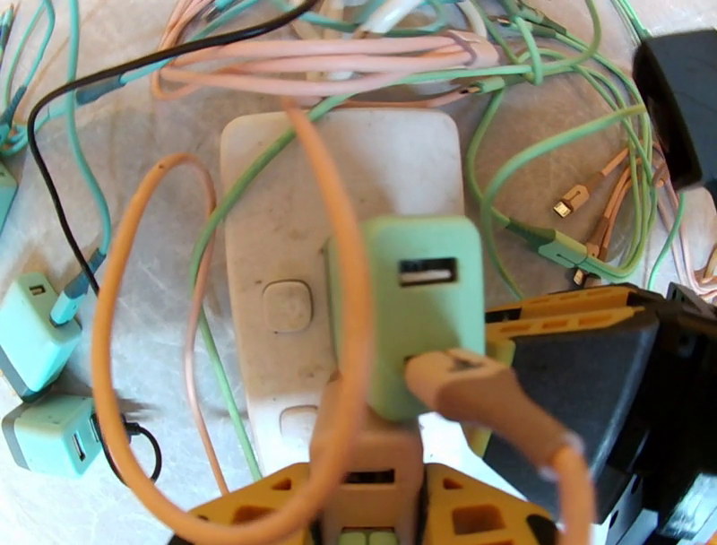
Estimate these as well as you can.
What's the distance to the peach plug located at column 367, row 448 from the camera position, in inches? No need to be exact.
3in

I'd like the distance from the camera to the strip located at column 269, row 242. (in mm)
111mm

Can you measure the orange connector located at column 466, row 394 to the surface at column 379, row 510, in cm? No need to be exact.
4cm

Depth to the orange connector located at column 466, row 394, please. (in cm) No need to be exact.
6cm

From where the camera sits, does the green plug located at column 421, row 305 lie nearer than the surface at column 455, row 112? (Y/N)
Y

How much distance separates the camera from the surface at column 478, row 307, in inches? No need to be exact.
3in

